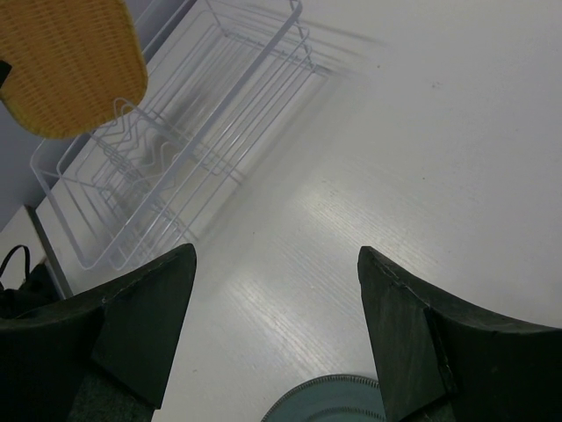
For alignment with the teal plate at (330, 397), the direction of travel is right.
As far as I can tell, the teal plate is 32.4 cm from the camera.
